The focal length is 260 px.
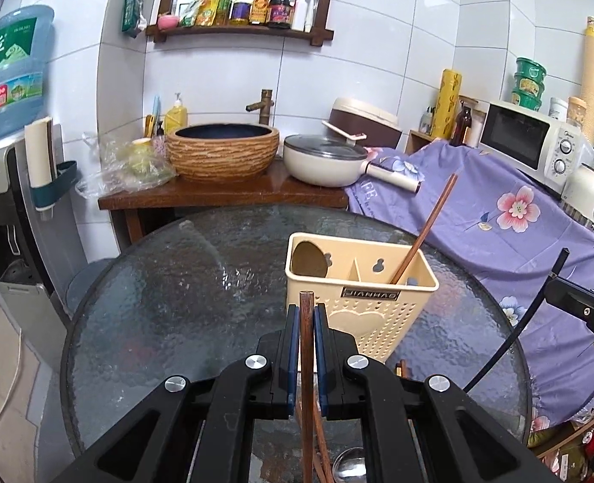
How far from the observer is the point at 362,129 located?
0.900m

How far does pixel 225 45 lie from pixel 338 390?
3.864ft

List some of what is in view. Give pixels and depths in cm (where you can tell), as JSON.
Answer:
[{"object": "metal spoon", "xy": [350, 467], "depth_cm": 17.9}, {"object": "brown chopstick", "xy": [307, 384]}, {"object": "white pan", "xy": [324, 166], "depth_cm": 74.9}]

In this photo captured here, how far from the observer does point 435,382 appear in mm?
63

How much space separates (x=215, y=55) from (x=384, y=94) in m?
0.781

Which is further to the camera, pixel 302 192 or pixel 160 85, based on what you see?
pixel 160 85

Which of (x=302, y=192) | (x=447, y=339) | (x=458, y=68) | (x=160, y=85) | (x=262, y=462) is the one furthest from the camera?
(x=458, y=68)

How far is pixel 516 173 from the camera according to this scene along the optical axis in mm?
659

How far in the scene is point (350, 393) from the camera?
6.9 centimetres

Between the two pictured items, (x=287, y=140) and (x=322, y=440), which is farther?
(x=287, y=140)

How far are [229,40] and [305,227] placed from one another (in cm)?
87.0

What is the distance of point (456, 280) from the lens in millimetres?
485

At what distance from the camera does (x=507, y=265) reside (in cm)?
56.3

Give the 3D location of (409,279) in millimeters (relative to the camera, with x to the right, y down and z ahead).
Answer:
(125, 42, 272)

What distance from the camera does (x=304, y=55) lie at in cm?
91.0

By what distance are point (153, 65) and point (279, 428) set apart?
124.5 cm

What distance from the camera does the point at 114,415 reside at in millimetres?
197

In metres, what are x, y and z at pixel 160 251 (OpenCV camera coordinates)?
(-0.269, 0.020, 0.468)
